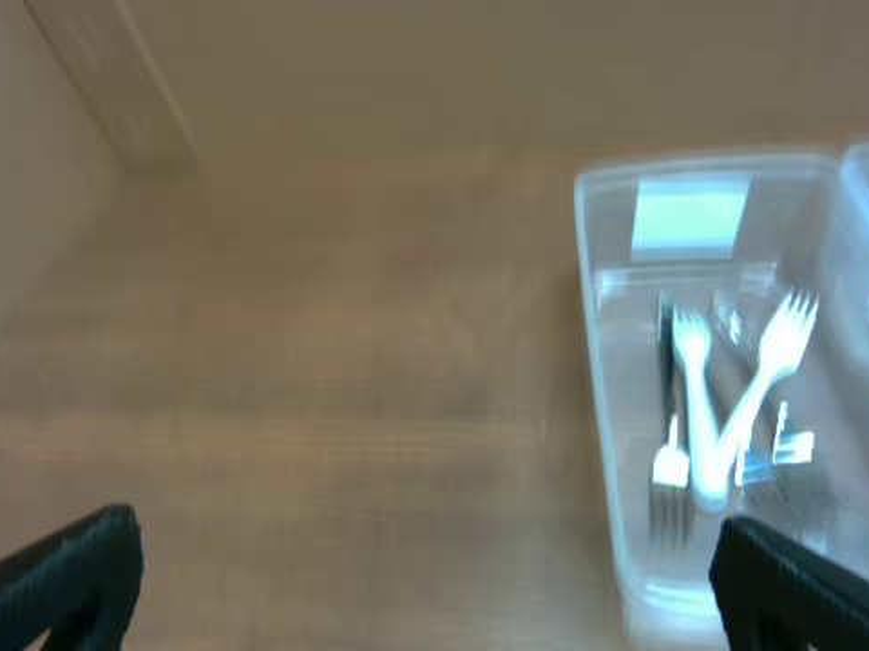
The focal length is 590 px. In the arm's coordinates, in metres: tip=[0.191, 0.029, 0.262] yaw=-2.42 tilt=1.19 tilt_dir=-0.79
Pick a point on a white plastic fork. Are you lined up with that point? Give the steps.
White plastic fork: pixel (793, 322)
Going straight down, the gripper lands: below the image
Gap right in the image ≈ 0.239 m
Gap up in the image ≈ 0.263 m
Image right, in the arm's axes = (cos(yaw), sin(yaw)) = (cos(-2.42), sin(-2.42)) = (-0.751, -0.661)
Image up, in the arm's axes = (-sin(yaw), cos(yaw)) = (0.661, -0.751)
Move = gap right × image right + gap up × image up = 0.239 × (-0.751, -0.661) + 0.263 × (0.661, -0.751) = (-0.006, -0.355) m
Target = tip + move = (0.191, 0.029) + (-0.006, -0.355) = (0.185, -0.326) m
Distance to move = √((-0.006)² + (-0.355)²) = 0.355 m
Lined up (within 0.02 m)? 0.355 ≥ 0.02, so no
